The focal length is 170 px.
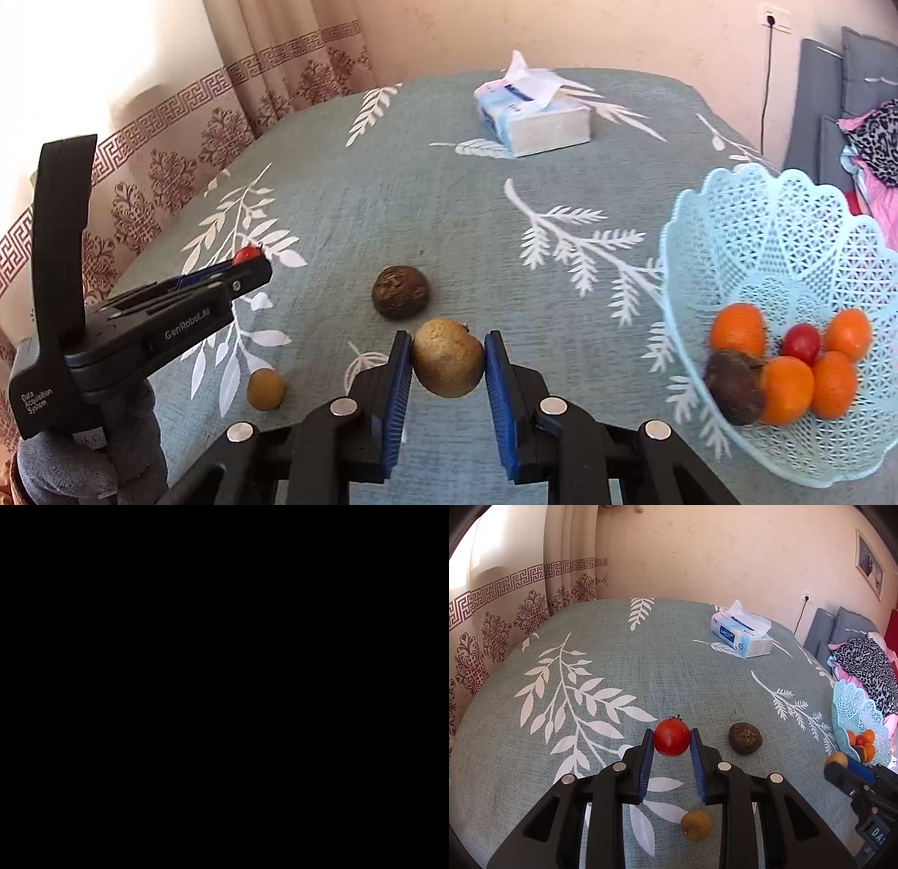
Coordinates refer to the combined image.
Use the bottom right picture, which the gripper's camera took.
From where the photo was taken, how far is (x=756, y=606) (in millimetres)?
1028

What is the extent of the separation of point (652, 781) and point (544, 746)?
126 mm

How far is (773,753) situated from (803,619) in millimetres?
1529

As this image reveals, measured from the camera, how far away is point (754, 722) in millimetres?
209

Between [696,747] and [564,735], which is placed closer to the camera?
[696,747]

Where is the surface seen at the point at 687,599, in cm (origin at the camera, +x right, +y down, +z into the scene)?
(10.3, -58.7, 100.7)

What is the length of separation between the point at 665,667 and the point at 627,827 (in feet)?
0.723

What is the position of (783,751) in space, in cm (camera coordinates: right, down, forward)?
(14.4, 7.9, 17.8)

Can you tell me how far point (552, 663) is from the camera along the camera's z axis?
0.236 m

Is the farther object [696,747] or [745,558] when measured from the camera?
[745,558]

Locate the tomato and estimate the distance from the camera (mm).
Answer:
(671, 737), 110 mm

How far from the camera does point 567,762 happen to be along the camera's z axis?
0.468ft

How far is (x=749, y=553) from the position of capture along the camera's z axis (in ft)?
2.538

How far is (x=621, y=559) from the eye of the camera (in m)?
0.788

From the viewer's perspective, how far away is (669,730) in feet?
0.365

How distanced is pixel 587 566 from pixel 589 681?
0.610m

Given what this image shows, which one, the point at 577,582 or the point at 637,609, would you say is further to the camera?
the point at 577,582

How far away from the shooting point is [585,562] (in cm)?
49.1
